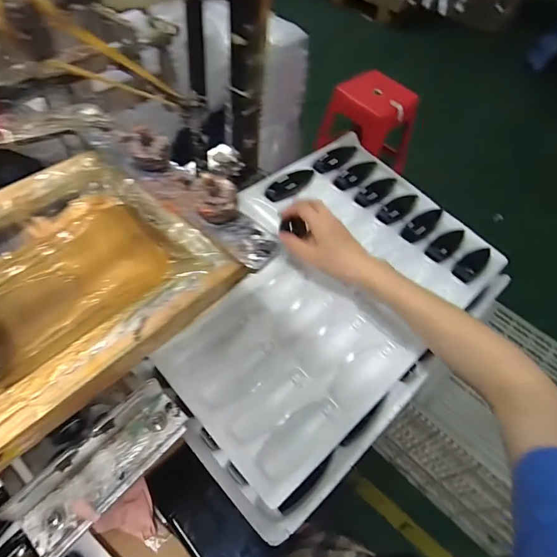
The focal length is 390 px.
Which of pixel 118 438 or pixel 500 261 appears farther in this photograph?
pixel 500 261

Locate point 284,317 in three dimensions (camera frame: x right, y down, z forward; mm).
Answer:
(8, 51, 511)

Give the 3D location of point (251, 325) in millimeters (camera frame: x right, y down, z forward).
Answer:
(-35, 61, 503)

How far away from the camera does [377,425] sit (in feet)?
1.564

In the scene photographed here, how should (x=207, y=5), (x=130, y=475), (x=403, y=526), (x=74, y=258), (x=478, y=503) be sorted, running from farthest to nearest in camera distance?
1. (x=403, y=526)
2. (x=478, y=503)
3. (x=207, y=5)
4. (x=130, y=475)
5. (x=74, y=258)

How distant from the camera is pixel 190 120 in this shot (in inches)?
16.91

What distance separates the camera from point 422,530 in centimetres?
123.4

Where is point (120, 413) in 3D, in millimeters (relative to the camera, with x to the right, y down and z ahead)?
(-131, 112, 318)

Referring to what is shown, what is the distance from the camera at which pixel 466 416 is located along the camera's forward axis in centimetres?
92.7

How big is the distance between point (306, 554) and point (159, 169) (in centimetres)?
55.0

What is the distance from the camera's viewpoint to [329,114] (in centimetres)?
186.2

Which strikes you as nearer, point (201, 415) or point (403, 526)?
point (201, 415)

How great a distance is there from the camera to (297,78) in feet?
5.382

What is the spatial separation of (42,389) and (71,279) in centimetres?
8.7

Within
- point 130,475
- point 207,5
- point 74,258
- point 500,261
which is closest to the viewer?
point 74,258

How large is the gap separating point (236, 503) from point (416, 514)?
3.637ft

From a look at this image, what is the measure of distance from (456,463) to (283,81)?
1520mm

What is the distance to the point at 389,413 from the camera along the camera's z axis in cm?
48.1

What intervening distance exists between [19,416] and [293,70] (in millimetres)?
1718

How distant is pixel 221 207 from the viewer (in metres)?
0.250

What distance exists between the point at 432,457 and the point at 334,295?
0.811 meters

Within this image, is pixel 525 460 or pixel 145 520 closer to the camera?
pixel 525 460

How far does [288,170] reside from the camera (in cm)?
70.4
